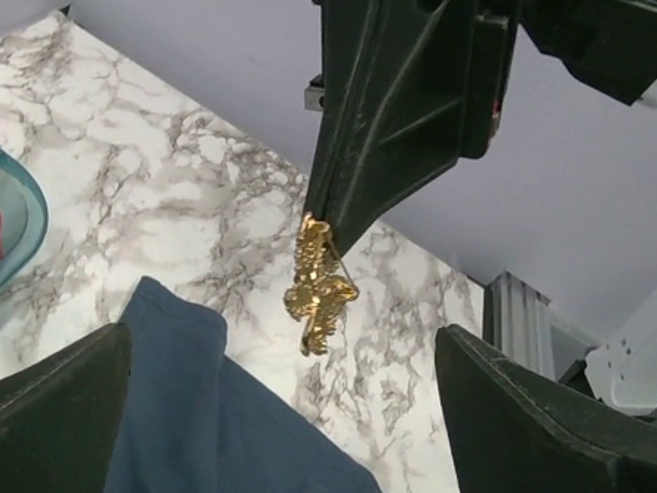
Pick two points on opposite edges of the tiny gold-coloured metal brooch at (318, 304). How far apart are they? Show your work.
True span ≈ 3.4 cm
Opposite edges: (308, 355), (332, 242)
Apparent span = √((332 − 308)² + (355 − 242)²) = 116 px
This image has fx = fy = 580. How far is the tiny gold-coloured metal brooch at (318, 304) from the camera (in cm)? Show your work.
Distance = focal length × true span ÷ apparent span = 580 × 3.4 ÷ 116 = 17.0 cm
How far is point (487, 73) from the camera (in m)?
0.202
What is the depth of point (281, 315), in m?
0.622
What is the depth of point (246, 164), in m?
0.763
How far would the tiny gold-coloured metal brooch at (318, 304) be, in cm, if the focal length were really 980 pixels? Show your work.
Distance = focal length × true span ÷ apparent span = 980 × 3.4 ÷ 116 = 28.7 cm
